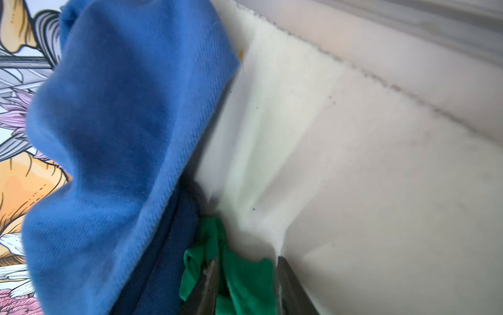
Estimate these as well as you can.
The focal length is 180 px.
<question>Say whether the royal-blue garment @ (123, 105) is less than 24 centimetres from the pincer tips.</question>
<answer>yes</answer>
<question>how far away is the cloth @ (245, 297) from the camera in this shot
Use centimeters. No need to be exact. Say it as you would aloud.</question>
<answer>ten centimetres</answer>
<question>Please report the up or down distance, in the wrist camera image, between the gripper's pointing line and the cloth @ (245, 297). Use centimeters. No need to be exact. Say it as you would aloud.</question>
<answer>down: two centimetres</answer>
